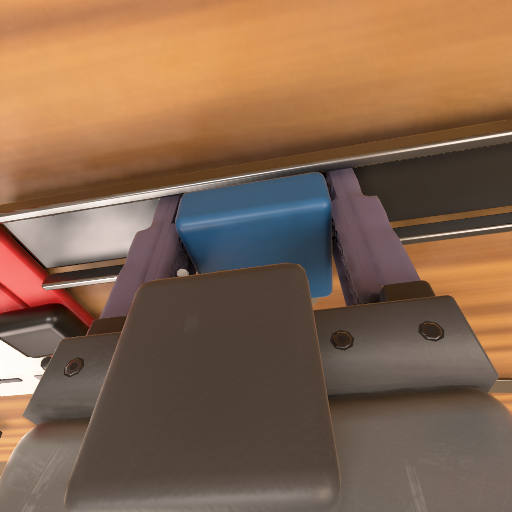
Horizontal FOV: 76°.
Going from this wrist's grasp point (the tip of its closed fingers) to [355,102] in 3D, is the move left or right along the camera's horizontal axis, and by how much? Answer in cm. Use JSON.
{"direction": "right", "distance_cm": 4.1}

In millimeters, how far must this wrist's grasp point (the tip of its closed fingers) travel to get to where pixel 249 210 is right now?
38

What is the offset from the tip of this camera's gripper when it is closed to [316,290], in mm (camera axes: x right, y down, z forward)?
(27, 42, -5)

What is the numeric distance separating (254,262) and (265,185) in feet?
0.10

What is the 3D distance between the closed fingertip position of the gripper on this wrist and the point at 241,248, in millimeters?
35

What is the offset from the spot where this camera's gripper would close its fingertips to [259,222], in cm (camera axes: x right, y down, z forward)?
(0.1, 1.3, -3.6)

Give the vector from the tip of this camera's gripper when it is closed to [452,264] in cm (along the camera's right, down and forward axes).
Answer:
(12.9, 3.2, 5.9)

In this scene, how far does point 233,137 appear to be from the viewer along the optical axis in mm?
149

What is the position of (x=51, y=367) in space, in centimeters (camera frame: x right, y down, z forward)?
(-4.8, 2.6, 7.6)

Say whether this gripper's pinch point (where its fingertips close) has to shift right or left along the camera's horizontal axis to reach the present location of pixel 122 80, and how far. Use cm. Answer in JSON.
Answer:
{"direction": "left", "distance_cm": 5.4}

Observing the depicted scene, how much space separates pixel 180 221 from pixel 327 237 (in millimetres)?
57

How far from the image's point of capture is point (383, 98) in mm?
137

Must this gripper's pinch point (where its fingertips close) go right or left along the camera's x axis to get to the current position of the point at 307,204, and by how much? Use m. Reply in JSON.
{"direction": "right", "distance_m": 0.018}

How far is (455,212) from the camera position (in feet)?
0.55

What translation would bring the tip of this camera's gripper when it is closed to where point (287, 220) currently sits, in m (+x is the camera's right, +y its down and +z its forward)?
(0.011, 0.013, -0.036)

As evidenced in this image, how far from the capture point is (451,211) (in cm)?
16.6

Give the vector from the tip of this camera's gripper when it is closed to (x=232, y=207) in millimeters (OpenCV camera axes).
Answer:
(-10, 8, -35)

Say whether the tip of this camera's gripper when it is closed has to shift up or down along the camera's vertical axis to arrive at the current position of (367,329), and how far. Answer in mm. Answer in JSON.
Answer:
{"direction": "down", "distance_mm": 41}

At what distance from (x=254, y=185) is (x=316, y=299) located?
7.3cm

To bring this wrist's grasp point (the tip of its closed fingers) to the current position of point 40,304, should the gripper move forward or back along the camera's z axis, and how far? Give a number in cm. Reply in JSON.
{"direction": "forward", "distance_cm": 7.2}
